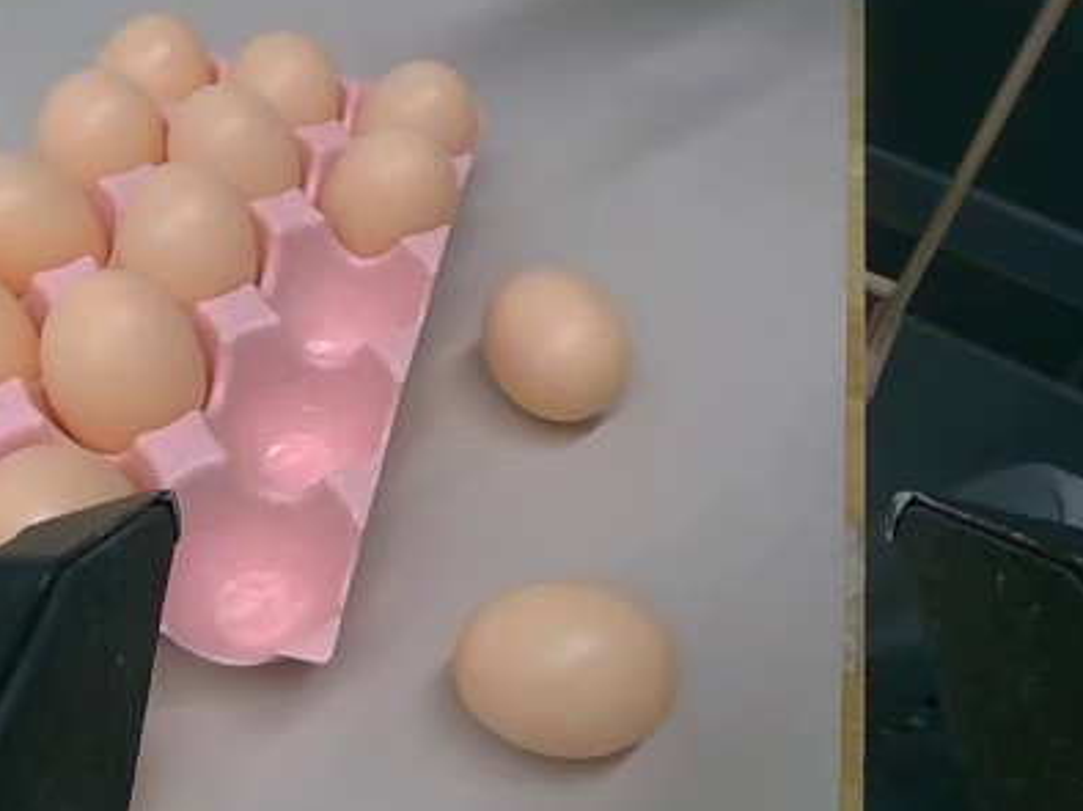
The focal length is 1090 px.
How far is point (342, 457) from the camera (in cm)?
27.7
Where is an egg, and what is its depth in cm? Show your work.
Pixel: (564, 669)
Edge pixels: (454, 670), (677, 670)
Span in pixels = 677 − 454 = 223 px
Actual span ≈ 4.7 cm
Depth = focal length × actual span / span in pixels = 1090 × 4.7 / 223 = 23.0 cm
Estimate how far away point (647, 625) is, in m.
0.23
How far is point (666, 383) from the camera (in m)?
0.32
